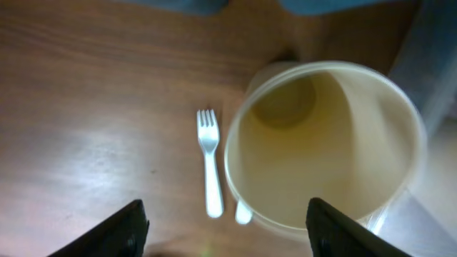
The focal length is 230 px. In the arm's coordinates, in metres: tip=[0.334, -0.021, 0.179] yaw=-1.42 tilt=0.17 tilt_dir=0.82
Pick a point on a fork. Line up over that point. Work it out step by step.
Fork: pixel (207, 121)
Where the gripper would land: (233, 173)
Offset right in the picture ≈ -0.047 m
Offset up in the picture ≈ -0.020 m (measured parallel to the ground, though from here the point appears above the landing spot)
Picture right, in the arm's axes = (cos(yaw), sin(yaw)) = (cos(-1.42), sin(-1.42)) = (0.150, -0.989)
Picture up, in the arm's axes = (-sin(yaw), cos(yaw)) = (0.989, 0.150)
Move = offset right × picture right + offset up × picture up = -0.047 × (0.150, -0.989) + (-0.020) × (0.989, 0.150) = (-0.027, 0.043) m
Target = tip + move = (0.334, -0.021) + (-0.027, 0.043) = (0.307, 0.022) m
Length of the move = √((-0.027)² + 0.043²) = 0.051 m
Already lined up (within 0.02 m)? 0.051 ≥ 0.02, so no
